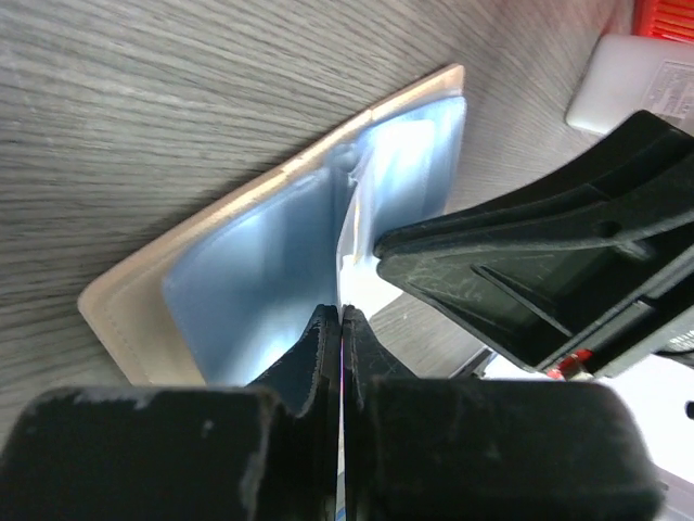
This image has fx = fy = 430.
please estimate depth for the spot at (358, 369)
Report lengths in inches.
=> Around 3.4 inches.
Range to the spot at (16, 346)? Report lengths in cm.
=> Around 8.3 centimetres.
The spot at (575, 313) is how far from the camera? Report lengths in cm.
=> Around 16.3 centimetres.
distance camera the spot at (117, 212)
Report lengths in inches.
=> Around 3.5 inches.
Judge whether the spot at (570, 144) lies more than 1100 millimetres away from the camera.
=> No.
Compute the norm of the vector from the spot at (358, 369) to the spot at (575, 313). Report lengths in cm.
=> Around 11.4 centimetres.
